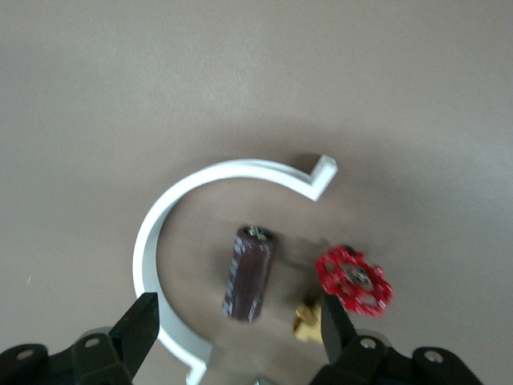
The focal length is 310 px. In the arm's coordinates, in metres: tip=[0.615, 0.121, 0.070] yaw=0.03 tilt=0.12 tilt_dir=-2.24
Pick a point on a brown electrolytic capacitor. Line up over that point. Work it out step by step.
Brown electrolytic capacitor: at (255, 242)
Going straight down, the gripper lands at: (249, 274)
Error right in the picture ≈ 0.005 m
Error up in the picture ≈ 0.023 m
Picture right, in the arm's axes = (cos(yaw), sin(yaw)) = (cos(0.03), sin(0.03)) = (1.000, 0.030)
Picture up, in the arm's axes = (-sin(yaw), cos(yaw)) = (-0.030, 1.000)
Move = error right × picture right + error up × picture up = 0.005 × (1.000, 0.030) + 0.023 × (-0.030, 1.000) = (0.004, 0.023) m
Target = tip + move = (0.615, 0.121) + (0.004, 0.023) = (0.619, 0.144) m
Distance to move = √(0.004² + 0.023²) = 0.023 m
Lined up already (within 0.02 m)? 0.023 ≥ 0.02, so no
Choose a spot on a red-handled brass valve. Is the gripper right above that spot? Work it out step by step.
Red-handled brass valve: at (346, 277)
Going straight down, the gripper lands at: (249, 274)
Error right in the picture ≈ 0.062 m
Error up in the picture ≈ 0.006 m
Picture right, in the arm's axes = (cos(yaw), sin(yaw)) = (cos(0.03), sin(0.03)) = (1.000, 0.030)
Picture up, in the arm's axes = (-sin(yaw), cos(yaw)) = (-0.030, 1.000)
Move = error right × picture right + error up × picture up = 0.062 × (1.000, 0.030) + 0.006 × (-0.030, 1.000) = (0.062, 0.008) m
Target = tip + move = (0.615, 0.121) + (0.062, 0.008) = (0.677, 0.129) m
Distance to move = √(0.062² + 0.008²) = 0.063 m
Lined up (within 0.02 m)? 0.063 ≥ 0.02, so no
